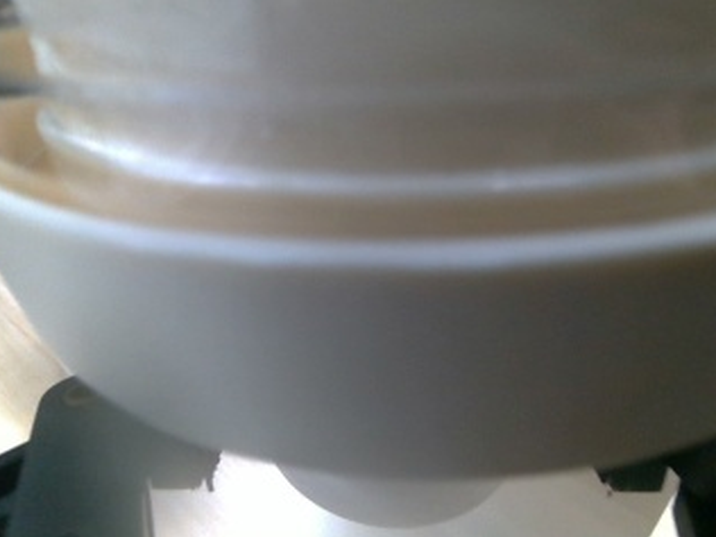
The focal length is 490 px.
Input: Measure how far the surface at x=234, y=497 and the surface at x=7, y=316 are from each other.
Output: It's about 229 mm.
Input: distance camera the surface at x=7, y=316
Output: It's 327 mm away.
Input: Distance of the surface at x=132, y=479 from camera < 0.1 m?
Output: Yes
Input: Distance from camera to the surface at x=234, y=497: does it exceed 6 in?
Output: Yes
